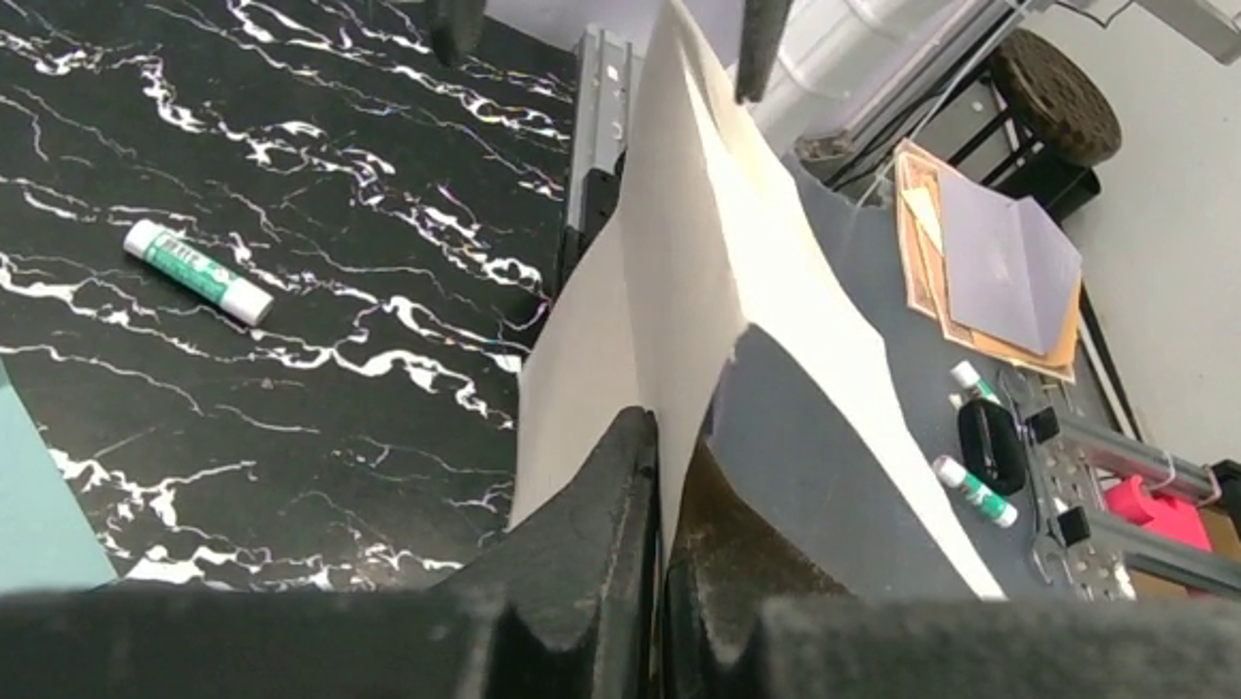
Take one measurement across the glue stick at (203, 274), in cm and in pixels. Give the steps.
Real size ≈ 8.4 cm
Opposite edges: (131, 230), (266, 312)
Apparent size = √((266 - 131)² + (312 - 230)²) = 158 px
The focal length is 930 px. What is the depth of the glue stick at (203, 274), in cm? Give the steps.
Depth = focal length × real size / apparent size = 930 × 8.4 / 158 = 49.4 cm
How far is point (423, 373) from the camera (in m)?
0.569
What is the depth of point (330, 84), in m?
0.662
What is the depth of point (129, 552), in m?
0.429
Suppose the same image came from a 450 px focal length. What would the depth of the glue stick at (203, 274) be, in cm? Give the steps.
Depth = focal length × real size / apparent size = 450 × 8.4 / 158 = 23.9 cm
